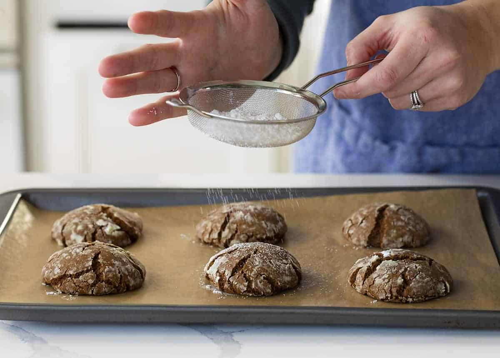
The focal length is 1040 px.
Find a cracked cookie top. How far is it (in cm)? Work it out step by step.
Location: (400, 276)
Edge pixels: (348, 273), (452, 280)
Size in the image = √((452 − 348)² + (280 − 273)²) = 104 px
True size ≈ 7.8 cm
Distance = focal length × true size / size in the image = 1040 × 7.8 / 104 = 78.0 cm
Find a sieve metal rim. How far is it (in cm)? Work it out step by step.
Location: (251, 85)
Edge pixels: (170, 100), (325, 102)
Size in the image = √((325 − 170)² + (102 − 100)²) = 155 px
True size ≈ 12.6 cm
Distance = focal length × true size / size in the image = 1040 × 12.6 / 155 = 84.5 cm
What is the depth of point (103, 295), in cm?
78.0
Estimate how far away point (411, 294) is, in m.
0.768
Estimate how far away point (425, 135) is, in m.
1.040
